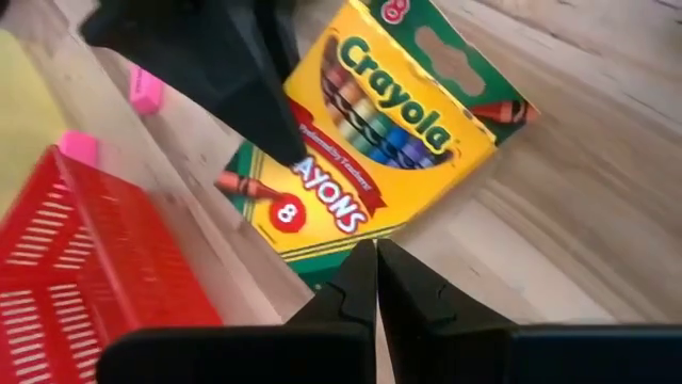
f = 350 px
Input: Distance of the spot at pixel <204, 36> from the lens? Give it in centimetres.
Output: Roughly 12.0 centimetres
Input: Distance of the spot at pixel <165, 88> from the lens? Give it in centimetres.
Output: Roughly 25.7 centimetres
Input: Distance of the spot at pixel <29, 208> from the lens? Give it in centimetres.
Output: Roughly 20.8 centimetres
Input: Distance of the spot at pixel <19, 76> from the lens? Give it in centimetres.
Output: Roughly 38.1 centimetres
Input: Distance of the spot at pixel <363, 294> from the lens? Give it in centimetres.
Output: Roughly 6.9 centimetres
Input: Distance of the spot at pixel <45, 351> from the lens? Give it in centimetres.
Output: Roughly 20.7 centimetres
